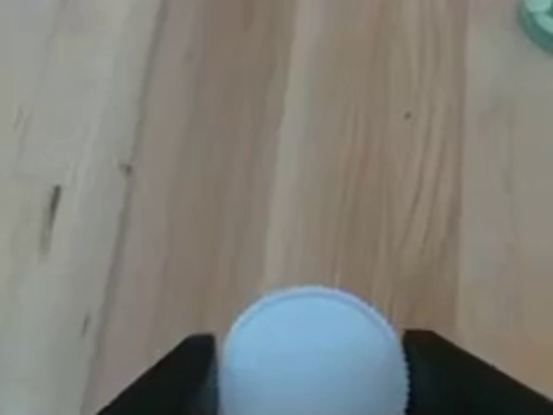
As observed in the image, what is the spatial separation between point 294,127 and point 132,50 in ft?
0.15

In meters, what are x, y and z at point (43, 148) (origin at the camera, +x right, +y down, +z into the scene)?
(-0.057, -0.014, 0.182)

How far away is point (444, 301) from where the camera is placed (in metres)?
0.17

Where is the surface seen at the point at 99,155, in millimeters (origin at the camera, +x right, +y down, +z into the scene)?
(-43, -12, 182)

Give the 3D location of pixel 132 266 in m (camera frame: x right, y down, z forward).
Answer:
(-0.033, 0.013, 0.172)

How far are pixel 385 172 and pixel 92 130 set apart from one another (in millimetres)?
72

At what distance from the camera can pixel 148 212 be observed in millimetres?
177

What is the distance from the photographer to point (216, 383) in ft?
0.32

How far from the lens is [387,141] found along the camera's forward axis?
187 millimetres

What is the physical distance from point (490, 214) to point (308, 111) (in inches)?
1.98

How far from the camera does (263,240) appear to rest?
176mm

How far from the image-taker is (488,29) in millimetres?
201

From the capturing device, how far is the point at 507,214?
0.596 feet

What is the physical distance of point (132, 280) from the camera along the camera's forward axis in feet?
0.56

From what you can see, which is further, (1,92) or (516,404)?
(1,92)

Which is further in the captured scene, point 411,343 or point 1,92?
point 1,92

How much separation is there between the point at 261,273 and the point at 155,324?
27 mm

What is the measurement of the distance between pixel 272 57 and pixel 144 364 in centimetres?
8.3

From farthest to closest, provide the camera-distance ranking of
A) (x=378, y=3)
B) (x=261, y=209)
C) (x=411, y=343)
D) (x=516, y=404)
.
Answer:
1. (x=378, y=3)
2. (x=261, y=209)
3. (x=411, y=343)
4. (x=516, y=404)

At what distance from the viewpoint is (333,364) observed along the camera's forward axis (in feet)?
0.34

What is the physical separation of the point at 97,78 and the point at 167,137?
24 millimetres

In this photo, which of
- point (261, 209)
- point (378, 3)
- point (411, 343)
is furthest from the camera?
point (378, 3)
